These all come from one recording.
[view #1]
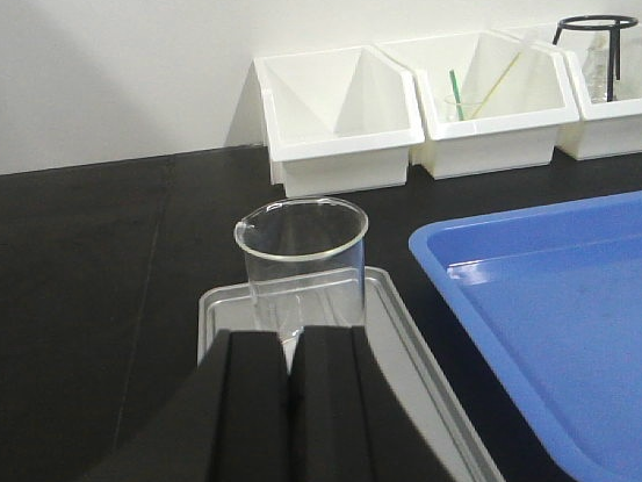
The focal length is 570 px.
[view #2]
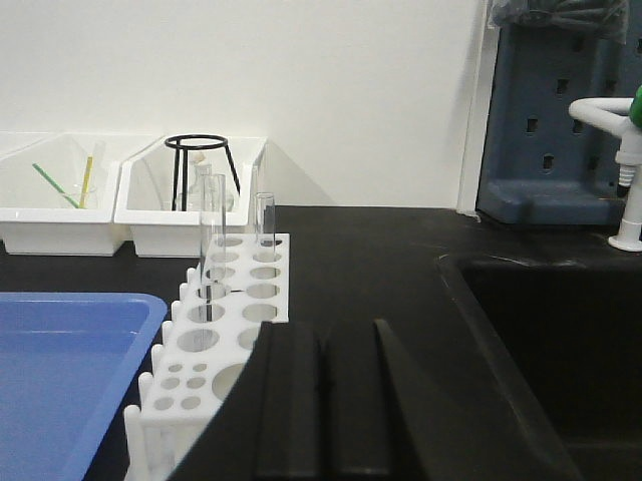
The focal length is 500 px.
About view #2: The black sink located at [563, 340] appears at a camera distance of 25.4 in.
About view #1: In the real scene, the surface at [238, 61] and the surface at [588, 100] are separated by 16.2 in, point to point.
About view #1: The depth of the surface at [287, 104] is 29.7 in.
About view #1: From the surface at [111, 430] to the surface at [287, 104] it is 20.3 in.
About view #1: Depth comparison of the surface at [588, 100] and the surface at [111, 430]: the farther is the surface at [588, 100].
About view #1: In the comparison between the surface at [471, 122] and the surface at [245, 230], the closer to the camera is the surface at [245, 230].
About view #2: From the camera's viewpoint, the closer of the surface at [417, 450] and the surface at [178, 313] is the surface at [417, 450].
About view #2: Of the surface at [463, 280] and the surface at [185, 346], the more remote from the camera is the surface at [463, 280].
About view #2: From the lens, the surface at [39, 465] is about 12.6 in away.
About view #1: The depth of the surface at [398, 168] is 23.8 in.
